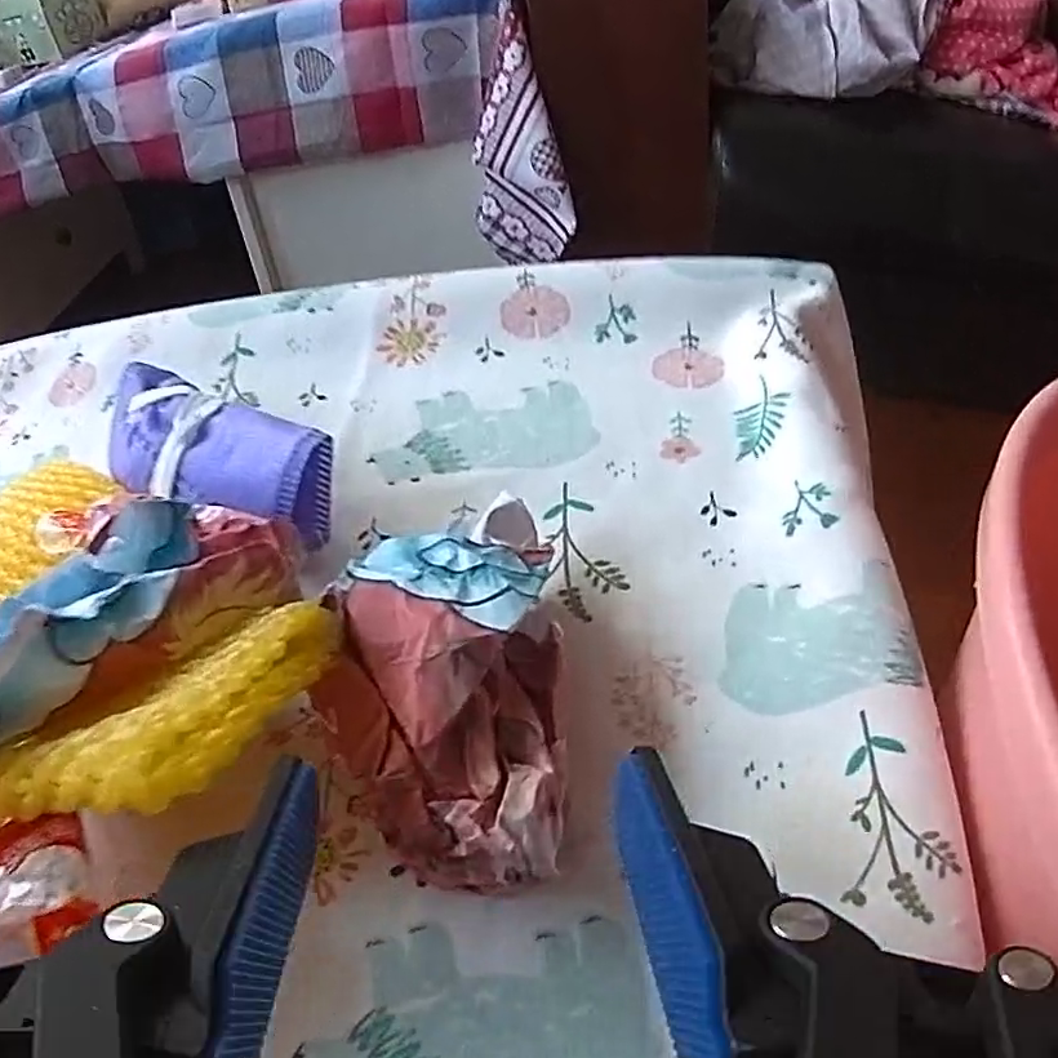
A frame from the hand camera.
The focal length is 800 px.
| crumpled brown-pink paper ball pixel | (463,724) |
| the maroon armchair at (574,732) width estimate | not found |
| depth reading for the checked-cloth table at (231,92) | 78.6 cm |
| purple roll position in the image | (218,453) |
